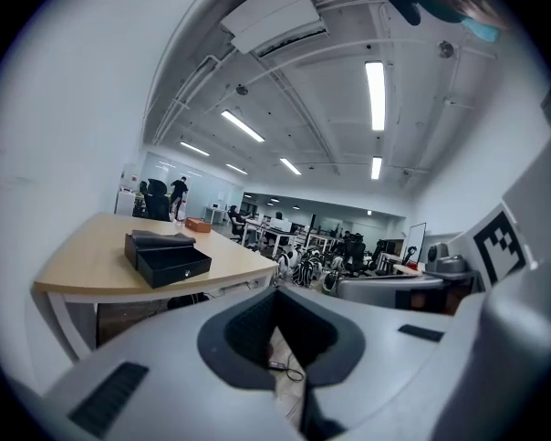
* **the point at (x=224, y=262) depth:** 0.63 meters.
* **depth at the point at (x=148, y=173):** 3.33 meters.
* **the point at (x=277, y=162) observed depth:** 5.35 meters.
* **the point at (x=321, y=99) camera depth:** 2.10 meters.
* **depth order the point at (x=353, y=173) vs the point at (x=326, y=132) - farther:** The point at (x=353, y=173).
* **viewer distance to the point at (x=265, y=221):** 3.65 meters.
